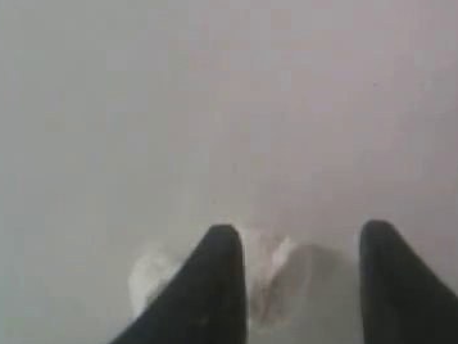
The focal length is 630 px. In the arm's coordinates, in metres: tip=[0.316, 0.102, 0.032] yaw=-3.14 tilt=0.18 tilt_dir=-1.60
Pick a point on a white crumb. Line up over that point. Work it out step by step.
White crumb: at (272, 276)
Where the gripper would land: (294, 240)
Error right in the picture ≈ -0.005 m
Error up in the picture ≈ -0.008 m
Picture right, in the arm's axes = (cos(yaw), sin(yaw)) = (cos(-3.14), sin(-3.14)) = (-1.000, -0.002)
Picture up, in the arm's axes = (-sin(yaw), cos(yaw)) = (0.002, -1.000)
Move = error right · picture right + error up · picture up = -0.005 · (-1.000, -0.002) + (-0.008) · (0.002, -1.000) = (0.005, 0.008) m
Target = tip + move = (0.316, 0.102) + (0.005, 0.008) = (0.321, 0.110) m
Distance to move = √(0.005² + 0.008²) = 0.009 m
Lined up to begin with (within 0.02 m)? 0.009 < 0.02, so yes
